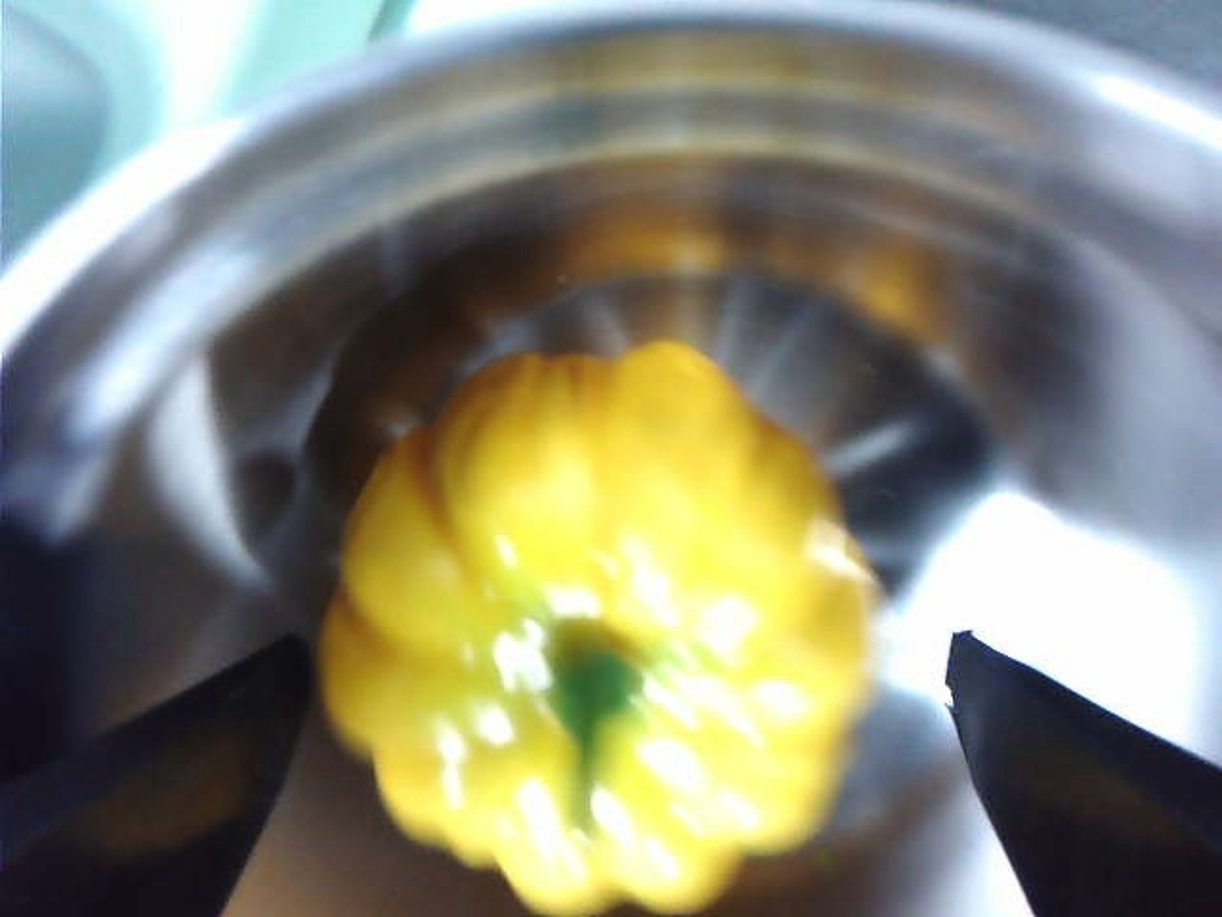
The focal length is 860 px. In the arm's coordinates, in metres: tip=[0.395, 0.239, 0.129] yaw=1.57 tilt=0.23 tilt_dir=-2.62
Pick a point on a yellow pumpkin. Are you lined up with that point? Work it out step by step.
Yellow pumpkin: at (602, 612)
Where the gripper would land: (633, 662)
Offset right in the picture ≈ -0.004 m
Offset up in the picture ≈ 0.010 m
Picture right, in the arm's axes = (cos(yaw), sin(yaw)) = (cos(1.57), sin(1.57)) = (0.001, 1.000)
Picture up, in the arm's axes = (-sin(yaw), cos(yaw)) = (-1.000, 0.001)
Move = offset right · picture right + offset up · picture up = -0.004 · (0.001, 1.000) + 0.010 · (-1.000, 0.001) = (-0.010, -0.004) m
New position = tip + move = (0.395, 0.239) + (-0.010, -0.004) = (0.385, 0.235) m
Distance to move = √((-0.010)² + (-0.004)²) = 0.011 m
Lined up (within 0.02 m)? 0.011 < 0.02, so yes
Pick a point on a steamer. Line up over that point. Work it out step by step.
Steamer: at (575, 79)
Where the gripper would land: (633, 662)
Offset right in the picture ≈ -0.016 m
Offset up in the picture ≈ 0.089 m
Picture right, in the arm's axes = (cos(yaw), sin(yaw)) = (cos(1.57), sin(1.57)) = (0.001, 1.000)
Picture up, in the arm's axes = (-sin(yaw), cos(yaw)) = (-1.000, 0.001)
Move = offset right · picture right + offset up · picture up = -0.016 · (0.001, 1.000) + 0.089 · (-1.000, 0.001) = (-0.089, -0.016) m
New position = tip + move = (0.395, 0.239) + (-0.089, -0.016) = (0.306, 0.223) m
Distance to move = √((-0.089)² + (-0.016)²) = 0.090 m
Lined up before moving (within 0.02 m)? 0.090 ≥ 0.02, so no
